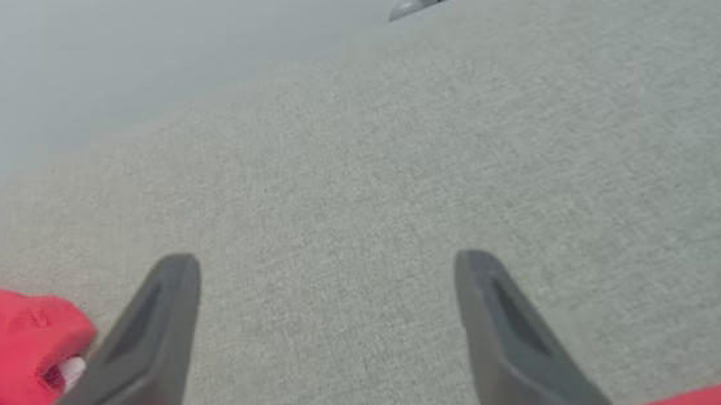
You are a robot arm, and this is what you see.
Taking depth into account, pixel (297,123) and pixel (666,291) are 19.7 centimetres apart.
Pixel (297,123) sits 33.3 centimetres from the camera.
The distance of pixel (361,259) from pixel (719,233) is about 12.1 centimetres.
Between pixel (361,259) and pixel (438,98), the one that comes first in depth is pixel (361,259).
